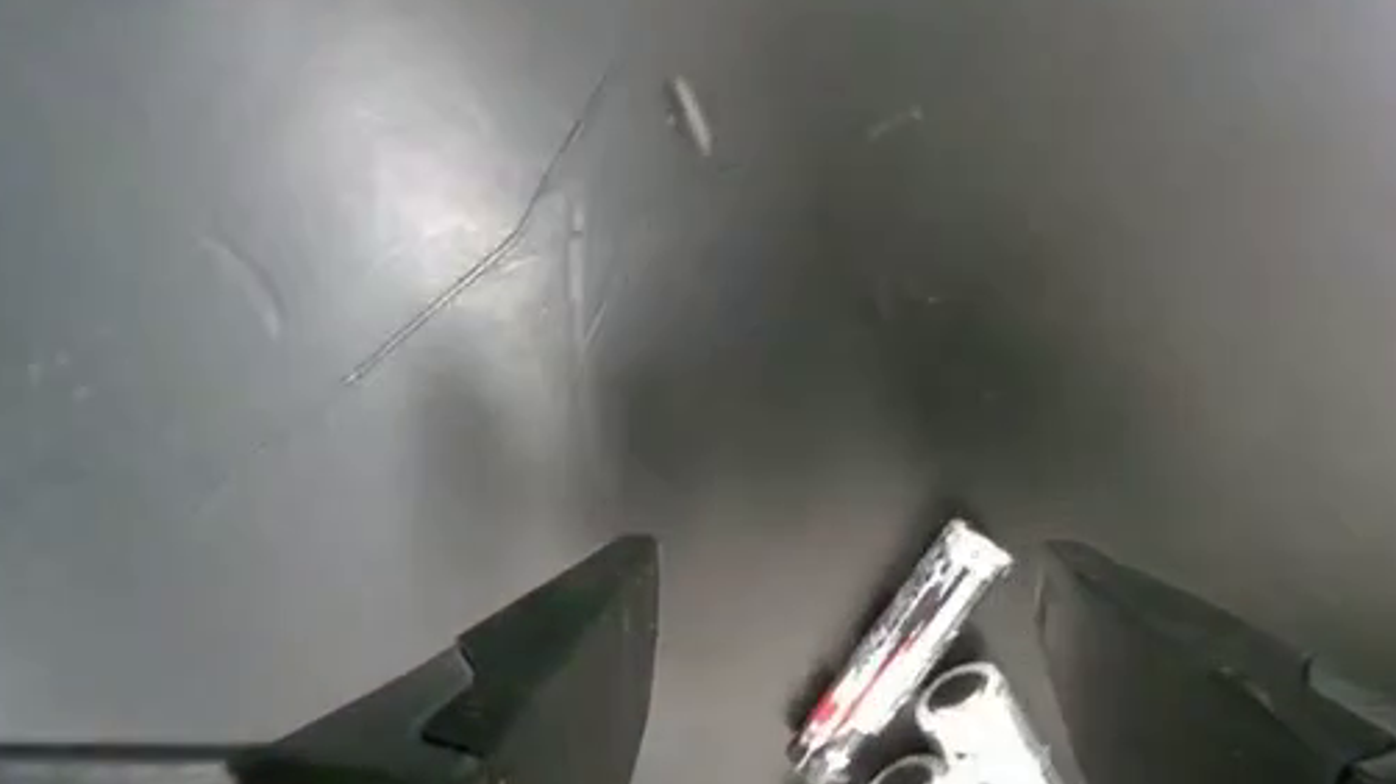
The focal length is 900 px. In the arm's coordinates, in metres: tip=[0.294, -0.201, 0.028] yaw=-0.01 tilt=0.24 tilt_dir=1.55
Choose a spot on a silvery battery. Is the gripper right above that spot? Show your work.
Silvery battery: at (963, 562)
Going straight down, the gripper lands at: (839, 542)
Error right in the picture ~ 0.017 m
Error up in the picture ~ -0.002 m
Picture right, in the arm's axes = (cos(yaw), sin(yaw)) = (cos(-0.01), sin(-0.01)) = (1.000, -0.010)
Picture up, in the arm's axes = (-sin(yaw), cos(yaw)) = (0.010, 1.000)
Move = error right * picture right + error up * picture up = 0.017 * (1.000, -0.010) + (-0.002) * (0.010, 1.000) = (0.017, -0.002) m
New position = tip + move = (0.294, -0.201) + (0.017, -0.002) = (0.311, -0.203) m
Distance to move = sqrt(0.017**2 + (-0.002)**2) = 0.017 m
Lined up (within 0.02 m)? 0.017 < 0.02, so yes
